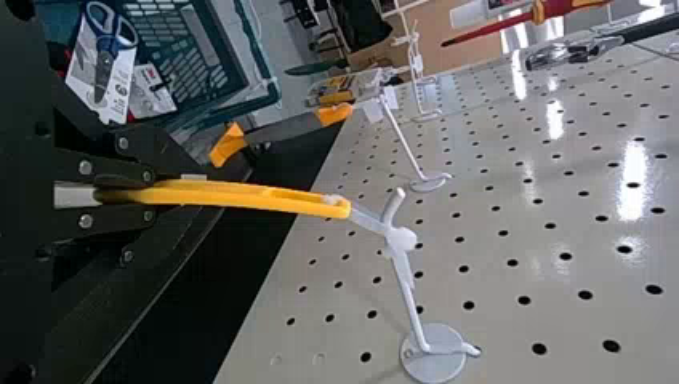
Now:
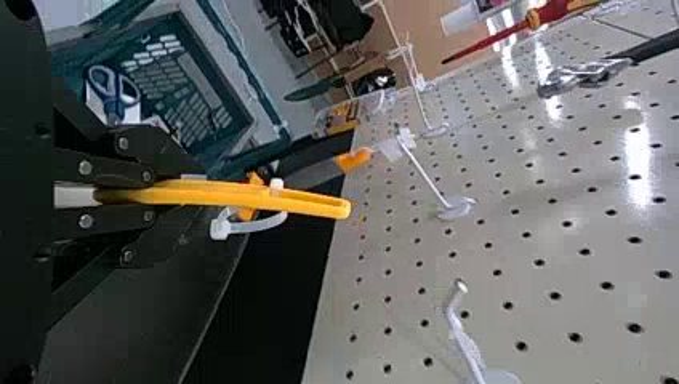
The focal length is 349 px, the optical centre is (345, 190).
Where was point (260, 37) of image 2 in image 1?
[276, 27]
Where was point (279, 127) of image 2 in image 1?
[268, 81]
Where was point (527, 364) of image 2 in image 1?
[471, 321]
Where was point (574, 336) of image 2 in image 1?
[523, 299]
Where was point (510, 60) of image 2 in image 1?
[513, 61]
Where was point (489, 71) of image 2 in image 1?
[490, 70]
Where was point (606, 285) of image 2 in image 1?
[565, 256]
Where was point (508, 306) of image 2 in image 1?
[464, 269]
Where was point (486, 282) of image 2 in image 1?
[446, 247]
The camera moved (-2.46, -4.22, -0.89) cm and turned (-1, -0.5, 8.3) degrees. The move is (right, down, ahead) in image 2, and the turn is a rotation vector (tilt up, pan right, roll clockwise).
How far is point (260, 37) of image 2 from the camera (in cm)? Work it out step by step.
In image 1: (276, 27)
Lens distortion: small
With the camera's turn undone = (276, 27) rotated by (1, 0.5, -8.3) degrees = (255, 31)
Disparity in y = 31 - 37 = -6 px, too small to triangulate
Estimated depth ≈ 311.1 cm
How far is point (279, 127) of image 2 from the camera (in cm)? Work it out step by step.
In image 1: (268, 81)
Lens distortion: small
With the camera's turn undone = (268, 81) rotated by (1, 0.5, -8.3) degrees = (255, 87)
Disparity in y = 87 - 127 = -40 px
Pixels from centre = 87 - 190 = -103 px
Depth = (focal length × move down - pixels from centre × move ahead) / disparity = (349 × (-4.22) - (-103) × (-0.89)) / (-40) = (-1472.78 - 91.67) / (-40) = -1564.45 / (-40) = 39.1 cm
